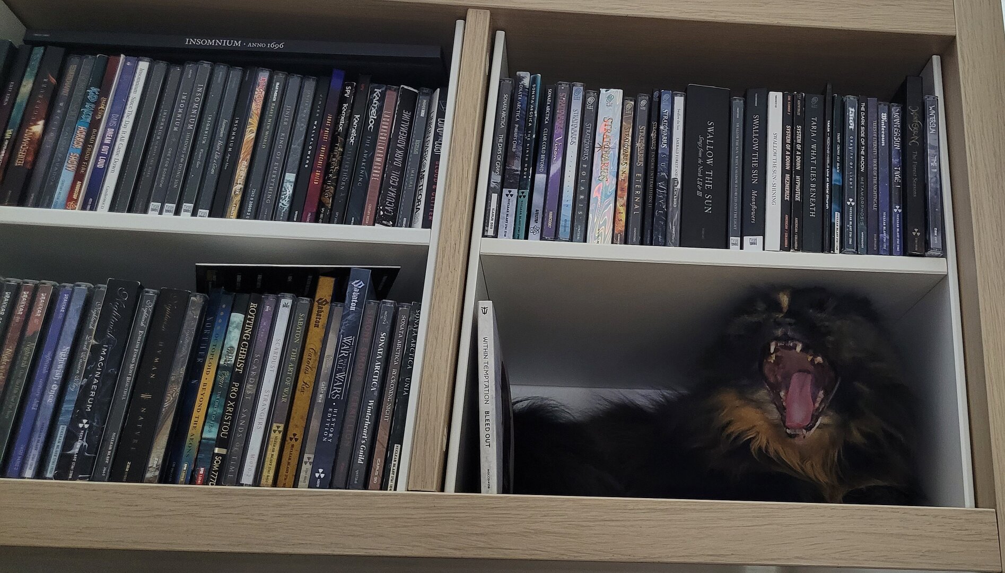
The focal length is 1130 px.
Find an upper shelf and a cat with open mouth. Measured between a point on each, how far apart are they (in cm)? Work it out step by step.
Upper shelf: pixel (715, 258), depth ≈ 83.2 cm
Cat with open mouth: pixel (746, 417), depth ≈ 81.8 cm
Difference in the image plane ≈ 11.7 cm
Depth difference = 83.2 - 81.8 = 1.4 cm
Total distance = sqrt(difference in the image plane^2 + depth difference^2) = sqrt(11.7^2 + 1.4^2) = 11.8 cm
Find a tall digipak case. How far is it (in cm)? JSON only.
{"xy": [97, 381], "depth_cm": 79.4}
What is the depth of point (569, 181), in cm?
86.2
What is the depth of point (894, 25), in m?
0.877
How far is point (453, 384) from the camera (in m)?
0.799
